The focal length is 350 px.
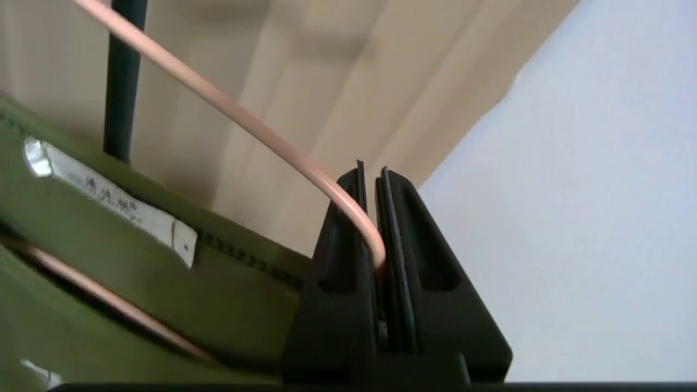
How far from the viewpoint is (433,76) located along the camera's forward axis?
0.78 m

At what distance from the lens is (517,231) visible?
3.163 feet

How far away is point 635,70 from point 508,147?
0.963ft

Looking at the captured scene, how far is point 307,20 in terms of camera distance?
2.046ft

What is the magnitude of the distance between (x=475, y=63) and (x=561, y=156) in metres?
0.31

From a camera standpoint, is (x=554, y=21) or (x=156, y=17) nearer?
(x=156, y=17)

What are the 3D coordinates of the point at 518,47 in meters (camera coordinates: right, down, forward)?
(0.390, -0.342, 0.792)

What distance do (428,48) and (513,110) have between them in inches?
11.91

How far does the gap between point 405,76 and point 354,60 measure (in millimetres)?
128

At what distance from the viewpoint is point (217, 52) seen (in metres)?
0.59

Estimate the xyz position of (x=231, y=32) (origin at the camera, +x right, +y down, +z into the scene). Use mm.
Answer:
(-190, -274, 577)

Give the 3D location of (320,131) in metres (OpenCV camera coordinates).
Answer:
(-0.060, -0.154, 0.812)

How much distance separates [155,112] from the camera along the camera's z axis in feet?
2.02

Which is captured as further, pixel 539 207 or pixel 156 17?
pixel 539 207

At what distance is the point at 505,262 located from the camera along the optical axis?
100.0 cm

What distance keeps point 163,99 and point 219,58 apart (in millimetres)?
119

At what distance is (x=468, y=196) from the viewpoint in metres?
1.01

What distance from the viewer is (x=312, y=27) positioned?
2.086 feet

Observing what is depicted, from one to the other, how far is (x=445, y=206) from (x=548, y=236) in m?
0.28

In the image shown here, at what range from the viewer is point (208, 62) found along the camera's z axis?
59.4 centimetres
